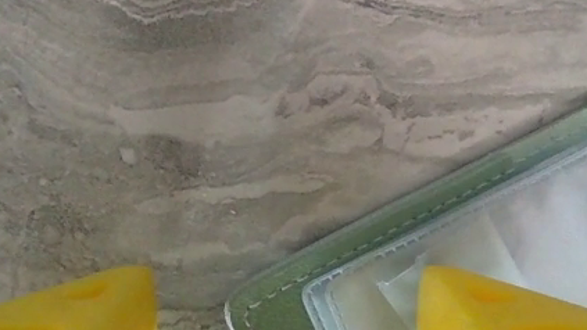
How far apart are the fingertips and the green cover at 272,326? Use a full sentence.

Measured from the fingertips, the green cover at 272,326 is 1.2 centimetres away.

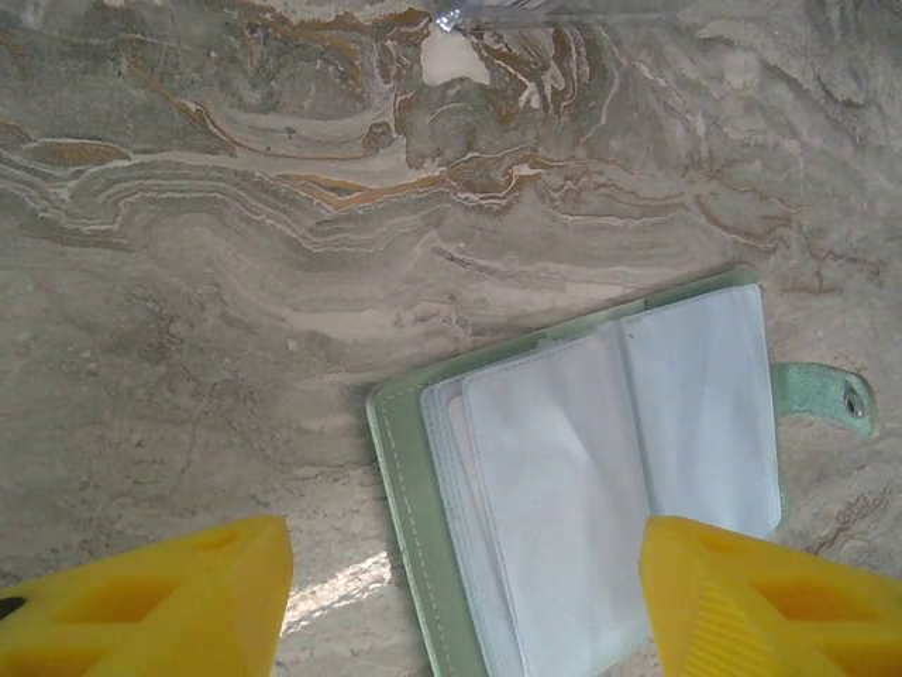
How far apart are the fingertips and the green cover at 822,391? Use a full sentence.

Measured from the fingertips, the green cover at 822,391 is 20.3 centimetres away.

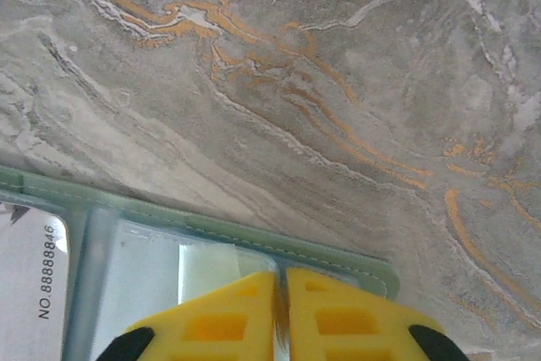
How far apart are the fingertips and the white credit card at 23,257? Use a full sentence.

Measured from the fingertips, the white credit card at 23,257 is 6.5 centimetres away.

